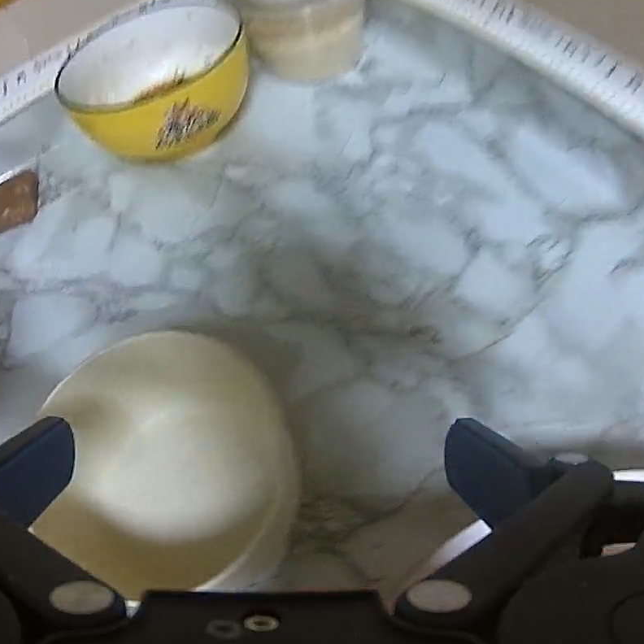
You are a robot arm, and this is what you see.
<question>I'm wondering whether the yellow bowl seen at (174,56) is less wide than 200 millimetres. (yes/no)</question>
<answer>Yes</answer>
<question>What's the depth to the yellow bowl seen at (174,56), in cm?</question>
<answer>Close to 42.5 centimetres.</answer>
